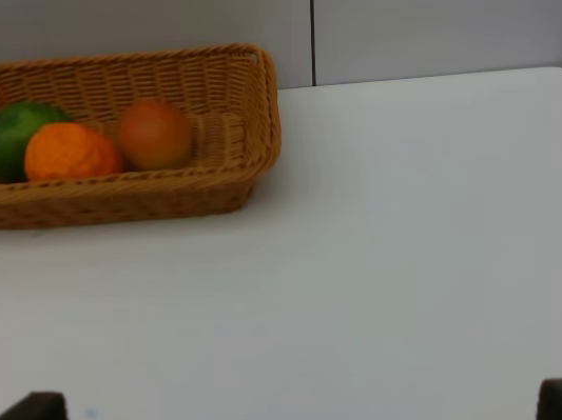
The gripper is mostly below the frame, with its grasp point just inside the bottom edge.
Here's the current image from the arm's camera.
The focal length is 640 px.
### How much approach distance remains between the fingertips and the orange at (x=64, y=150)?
Roughly 15.4 in

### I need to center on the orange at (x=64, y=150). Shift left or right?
Left

